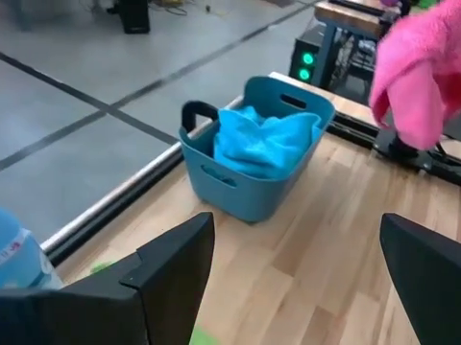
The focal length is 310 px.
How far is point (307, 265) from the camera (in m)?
0.463
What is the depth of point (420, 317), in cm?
8.3
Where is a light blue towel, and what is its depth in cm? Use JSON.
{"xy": [258, 137], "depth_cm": 53.6}
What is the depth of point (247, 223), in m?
0.502
